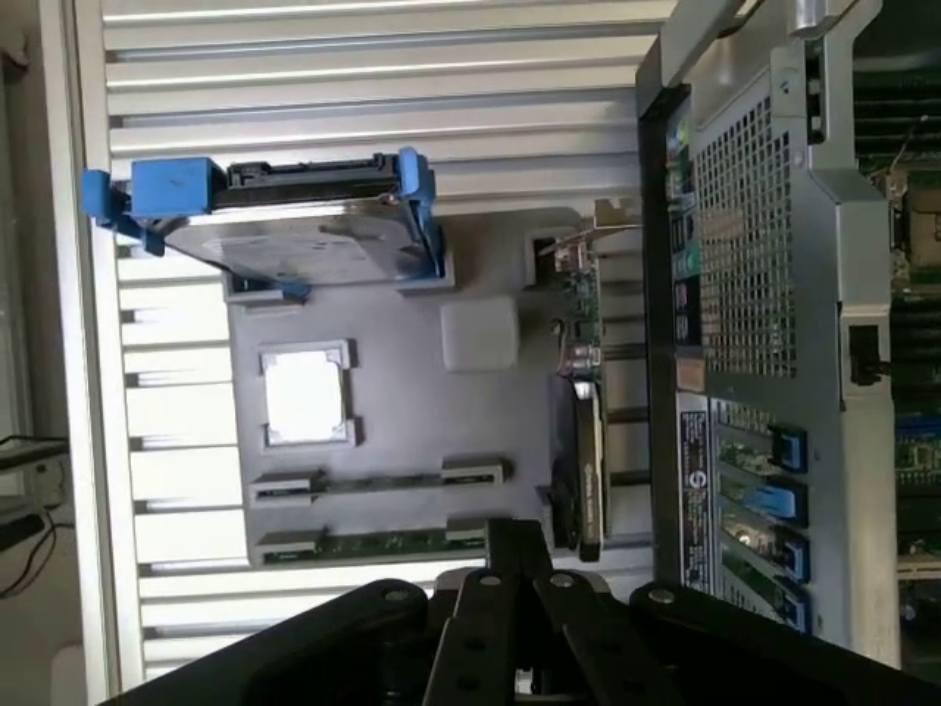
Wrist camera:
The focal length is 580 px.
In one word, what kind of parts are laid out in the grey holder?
Electronics
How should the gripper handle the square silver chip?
Gently, by its edges.
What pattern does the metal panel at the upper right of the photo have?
It has a grid of small square holes.
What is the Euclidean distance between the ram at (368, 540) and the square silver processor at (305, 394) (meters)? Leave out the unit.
0.094
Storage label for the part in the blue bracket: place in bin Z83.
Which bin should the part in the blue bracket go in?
It should go in bin Z83.
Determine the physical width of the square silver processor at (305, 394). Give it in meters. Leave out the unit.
0.048
